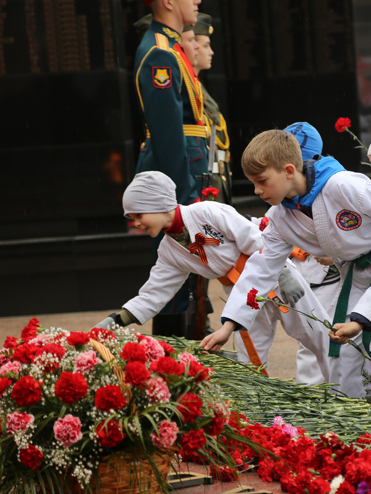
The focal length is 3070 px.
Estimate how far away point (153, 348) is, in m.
8.547
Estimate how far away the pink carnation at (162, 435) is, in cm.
838.7
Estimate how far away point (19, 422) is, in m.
8.399
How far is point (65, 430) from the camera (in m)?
8.372
